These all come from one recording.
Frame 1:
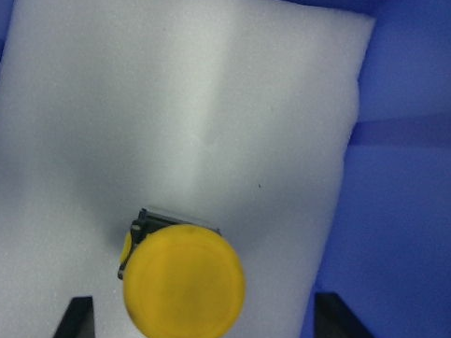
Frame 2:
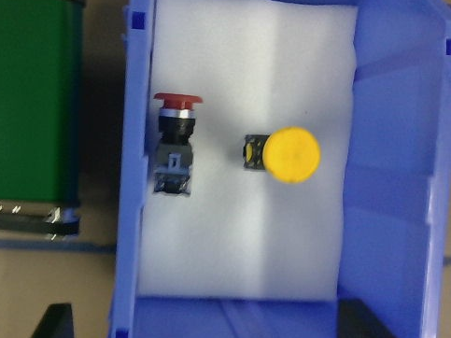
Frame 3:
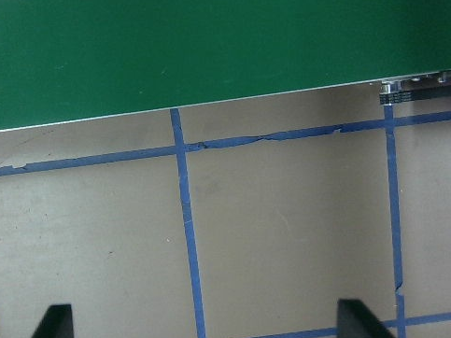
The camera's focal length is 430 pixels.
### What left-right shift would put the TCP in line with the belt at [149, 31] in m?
0.032 to the left

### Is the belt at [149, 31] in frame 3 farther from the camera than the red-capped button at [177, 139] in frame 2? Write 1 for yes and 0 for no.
1

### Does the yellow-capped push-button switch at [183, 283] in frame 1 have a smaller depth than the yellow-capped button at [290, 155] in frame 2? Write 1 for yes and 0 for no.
1

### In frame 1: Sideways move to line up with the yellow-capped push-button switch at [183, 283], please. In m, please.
0.007 to the left

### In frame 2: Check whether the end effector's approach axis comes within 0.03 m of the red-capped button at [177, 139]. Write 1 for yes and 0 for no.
0

